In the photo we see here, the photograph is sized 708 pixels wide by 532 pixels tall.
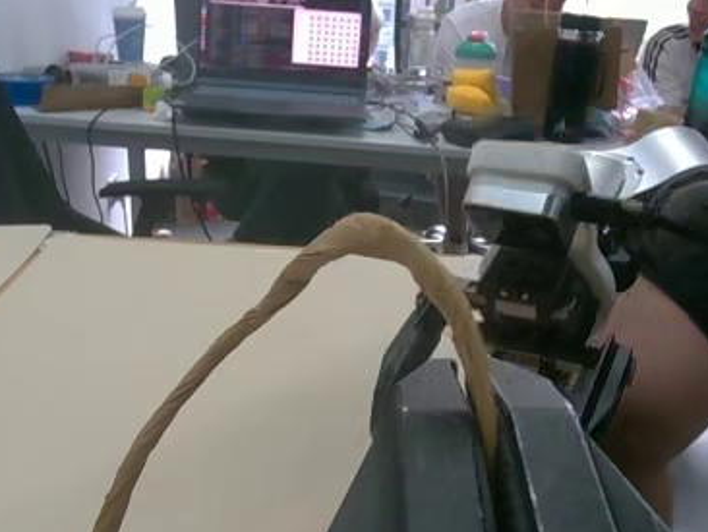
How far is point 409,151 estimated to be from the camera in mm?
1145

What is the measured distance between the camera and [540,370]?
363 millimetres

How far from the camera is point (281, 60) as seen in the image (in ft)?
4.078

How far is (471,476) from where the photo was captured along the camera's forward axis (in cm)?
6.7

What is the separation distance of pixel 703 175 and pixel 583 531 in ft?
1.058

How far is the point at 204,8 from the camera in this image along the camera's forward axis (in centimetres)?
122.8

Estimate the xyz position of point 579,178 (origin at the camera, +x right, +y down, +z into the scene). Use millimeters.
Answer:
(97, -37, 325)

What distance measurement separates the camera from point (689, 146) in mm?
358

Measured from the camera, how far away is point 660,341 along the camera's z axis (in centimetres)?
62.5

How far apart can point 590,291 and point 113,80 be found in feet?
3.864

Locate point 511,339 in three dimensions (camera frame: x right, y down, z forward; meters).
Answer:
(0.075, 0.035, 0.355)

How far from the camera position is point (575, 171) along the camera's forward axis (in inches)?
12.81

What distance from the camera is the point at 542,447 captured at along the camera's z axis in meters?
0.070

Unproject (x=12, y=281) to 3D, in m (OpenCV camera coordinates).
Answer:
(-0.289, 0.014, 0.656)
